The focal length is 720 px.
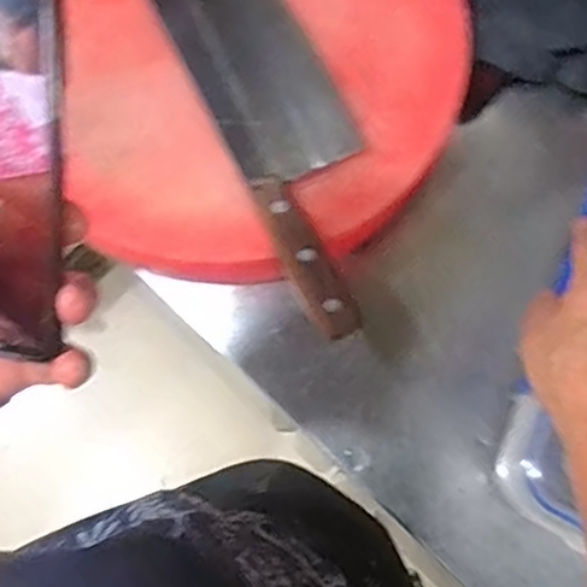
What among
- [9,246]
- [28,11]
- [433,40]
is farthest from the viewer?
[433,40]

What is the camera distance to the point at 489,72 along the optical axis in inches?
23.19

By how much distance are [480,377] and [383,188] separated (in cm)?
16.2

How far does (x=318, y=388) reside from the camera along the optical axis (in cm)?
53.5

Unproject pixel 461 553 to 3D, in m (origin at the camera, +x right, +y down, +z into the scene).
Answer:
(0.120, 0.187, 0.506)

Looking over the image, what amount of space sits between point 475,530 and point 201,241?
285mm

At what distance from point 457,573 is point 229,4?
462mm

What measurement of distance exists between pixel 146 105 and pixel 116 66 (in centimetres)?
4.0

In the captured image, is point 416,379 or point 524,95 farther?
point 524,95

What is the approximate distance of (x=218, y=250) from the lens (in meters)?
0.496

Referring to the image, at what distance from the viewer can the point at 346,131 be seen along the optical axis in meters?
0.525

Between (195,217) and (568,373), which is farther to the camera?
(195,217)

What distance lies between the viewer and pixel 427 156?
0.531 m

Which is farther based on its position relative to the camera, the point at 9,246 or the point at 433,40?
the point at 433,40

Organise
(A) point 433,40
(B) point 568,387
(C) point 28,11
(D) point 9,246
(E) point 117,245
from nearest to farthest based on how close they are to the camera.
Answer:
(C) point 28,11 → (D) point 9,246 → (B) point 568,387 → (E) point 117,245 → (A) point 433,40

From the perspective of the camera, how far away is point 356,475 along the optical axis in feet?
1.727

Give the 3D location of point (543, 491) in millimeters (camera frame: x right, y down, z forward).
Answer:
(147, 116, 416)

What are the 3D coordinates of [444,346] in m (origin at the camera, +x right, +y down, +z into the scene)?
(0.117, 0.041, 0.552)

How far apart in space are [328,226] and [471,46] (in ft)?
0.608

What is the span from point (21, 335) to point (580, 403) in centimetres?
25.9

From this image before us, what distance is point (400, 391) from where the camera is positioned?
53.8cm

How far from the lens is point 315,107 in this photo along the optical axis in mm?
526

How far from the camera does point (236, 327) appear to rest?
55.8cm
